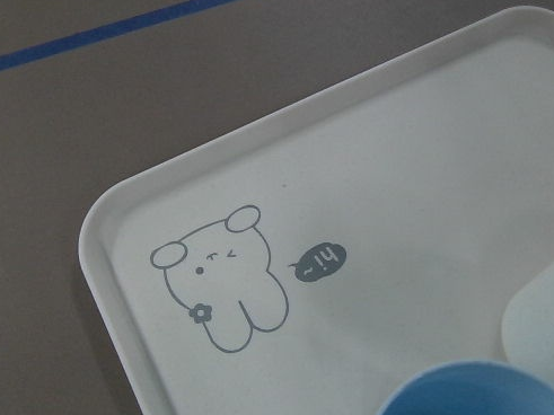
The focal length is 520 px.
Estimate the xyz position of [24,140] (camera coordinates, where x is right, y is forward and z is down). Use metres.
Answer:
(-0.135, 0.277, -0.036)

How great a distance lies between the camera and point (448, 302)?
0.848ft

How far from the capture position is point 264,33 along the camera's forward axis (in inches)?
12.28

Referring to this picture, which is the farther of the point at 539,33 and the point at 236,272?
the point at 539,33

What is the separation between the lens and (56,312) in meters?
0.245

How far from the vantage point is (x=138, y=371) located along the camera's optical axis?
0.773 ft

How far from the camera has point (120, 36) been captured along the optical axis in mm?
305

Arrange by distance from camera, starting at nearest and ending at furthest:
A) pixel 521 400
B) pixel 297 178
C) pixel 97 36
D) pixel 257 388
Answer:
1. pixel 521 400
2. pixel 257 388
3. pixel 297 178
4. pixel 97 36

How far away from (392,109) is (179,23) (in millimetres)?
134

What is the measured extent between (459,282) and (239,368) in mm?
116

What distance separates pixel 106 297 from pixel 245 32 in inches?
6.77

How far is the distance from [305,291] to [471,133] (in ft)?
0.427

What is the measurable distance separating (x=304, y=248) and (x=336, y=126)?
0.239 ft

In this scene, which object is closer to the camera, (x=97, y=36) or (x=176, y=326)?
(x=176, y=326)

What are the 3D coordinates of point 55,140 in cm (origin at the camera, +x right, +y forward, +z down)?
(-11.8, 27.8, -3.6)

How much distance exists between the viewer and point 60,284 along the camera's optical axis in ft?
0.820

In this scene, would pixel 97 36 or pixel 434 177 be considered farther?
pixel 97 36

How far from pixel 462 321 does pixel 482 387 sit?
0.046 metres

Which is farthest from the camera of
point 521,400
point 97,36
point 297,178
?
point 97,36

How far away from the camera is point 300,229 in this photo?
10.53 inches

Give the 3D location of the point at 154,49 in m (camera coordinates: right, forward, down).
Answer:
(-0.071, 0.303, -0.092)

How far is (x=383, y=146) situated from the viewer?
28.8cm

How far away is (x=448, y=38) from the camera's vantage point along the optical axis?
0.306m
